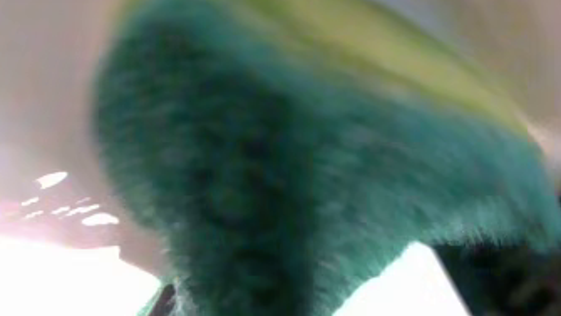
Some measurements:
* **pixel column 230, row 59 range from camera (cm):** 7.0
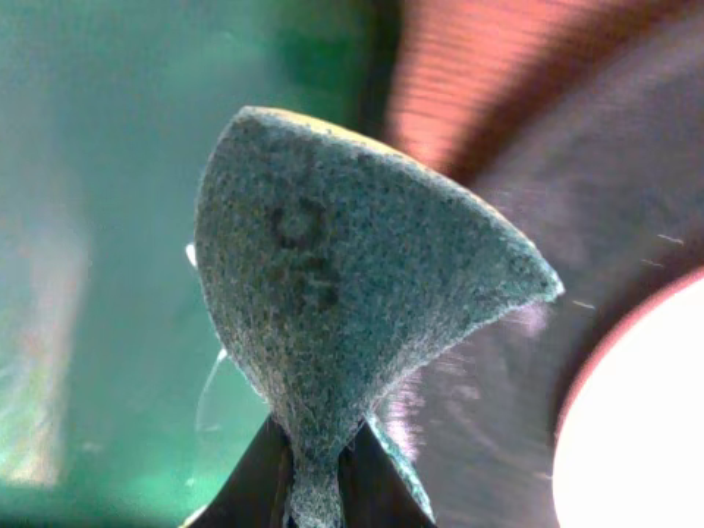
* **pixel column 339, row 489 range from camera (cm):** 7.0
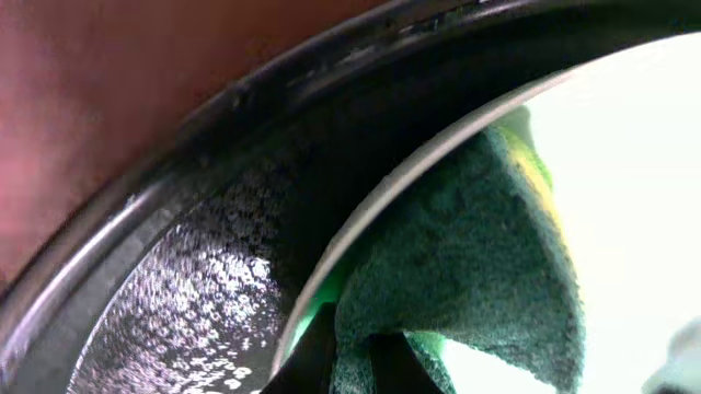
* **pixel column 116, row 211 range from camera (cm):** 7.9
